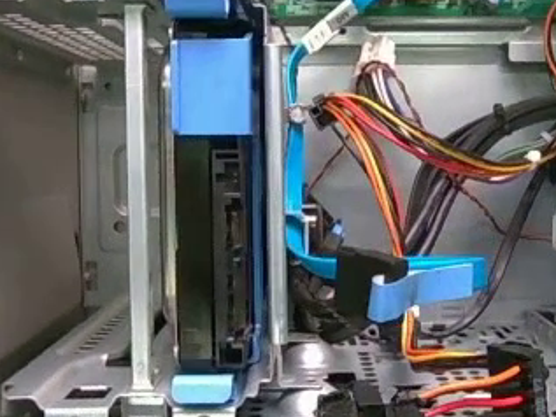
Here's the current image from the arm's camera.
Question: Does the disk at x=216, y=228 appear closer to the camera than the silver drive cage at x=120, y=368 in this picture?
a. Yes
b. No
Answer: a

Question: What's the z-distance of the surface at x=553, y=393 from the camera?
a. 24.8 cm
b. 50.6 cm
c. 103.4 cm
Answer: a

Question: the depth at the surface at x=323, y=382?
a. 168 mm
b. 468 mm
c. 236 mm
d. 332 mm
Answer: c

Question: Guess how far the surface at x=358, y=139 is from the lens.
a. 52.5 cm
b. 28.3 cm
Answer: b

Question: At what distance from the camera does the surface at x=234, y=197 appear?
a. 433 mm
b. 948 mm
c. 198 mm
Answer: c

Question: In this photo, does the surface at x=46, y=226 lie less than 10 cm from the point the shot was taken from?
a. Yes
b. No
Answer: b

